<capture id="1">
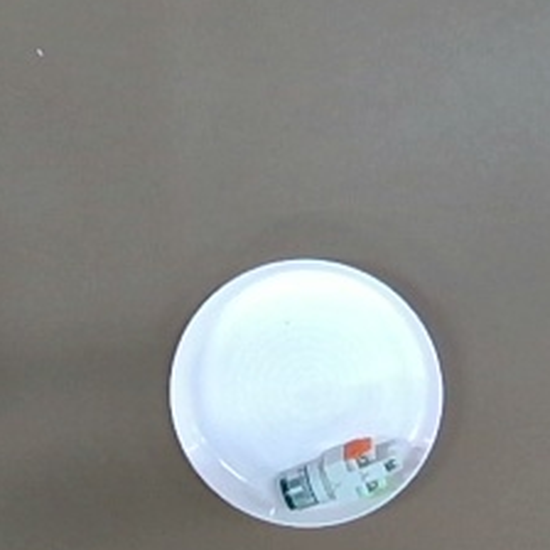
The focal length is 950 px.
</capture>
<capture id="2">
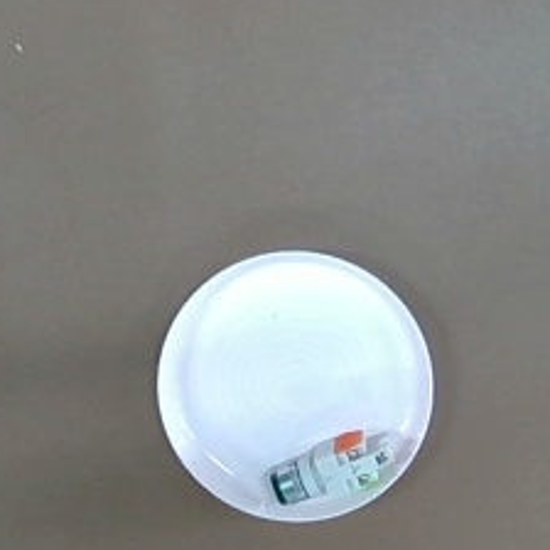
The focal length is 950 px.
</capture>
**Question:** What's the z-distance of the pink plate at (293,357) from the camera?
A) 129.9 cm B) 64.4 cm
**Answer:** B

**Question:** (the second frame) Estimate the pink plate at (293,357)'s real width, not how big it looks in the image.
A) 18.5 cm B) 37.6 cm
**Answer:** A

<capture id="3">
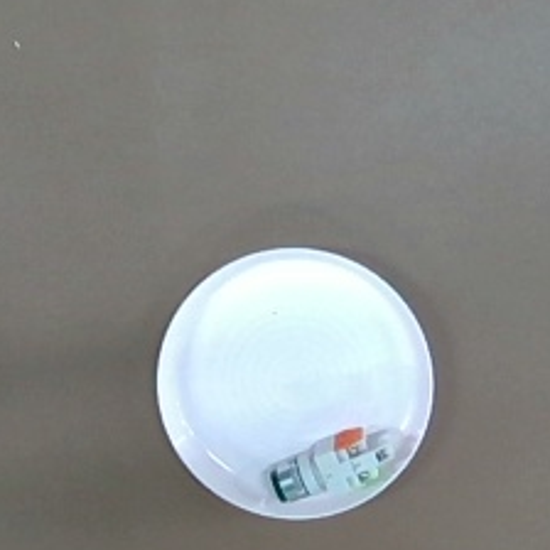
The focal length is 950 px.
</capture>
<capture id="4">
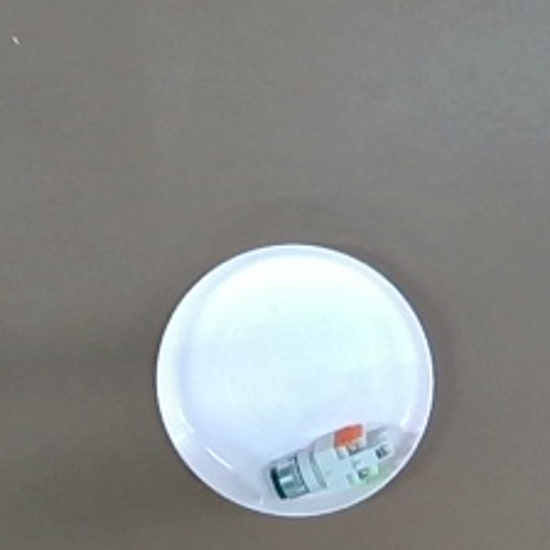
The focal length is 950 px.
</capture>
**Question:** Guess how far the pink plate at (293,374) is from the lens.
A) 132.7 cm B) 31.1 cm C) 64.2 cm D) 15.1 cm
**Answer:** C

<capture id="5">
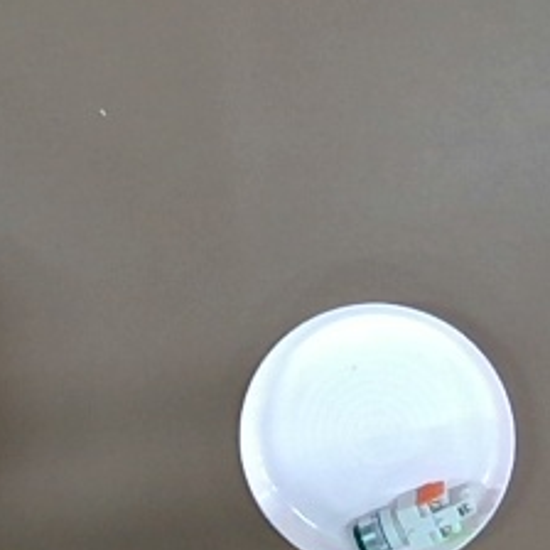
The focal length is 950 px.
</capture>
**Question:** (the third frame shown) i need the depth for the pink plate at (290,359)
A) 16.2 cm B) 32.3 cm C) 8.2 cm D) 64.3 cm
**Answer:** D

